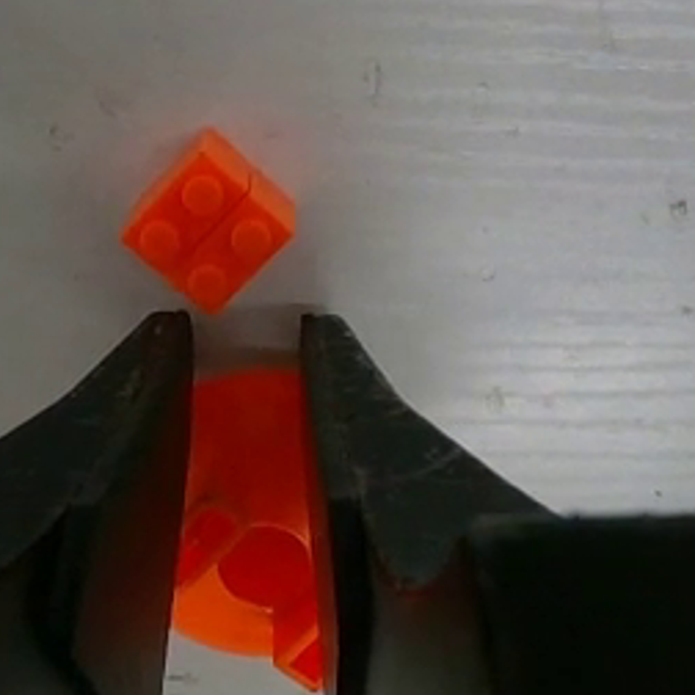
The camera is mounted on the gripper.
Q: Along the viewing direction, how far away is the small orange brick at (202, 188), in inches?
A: 5.2
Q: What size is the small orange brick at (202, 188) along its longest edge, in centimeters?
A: 1.8
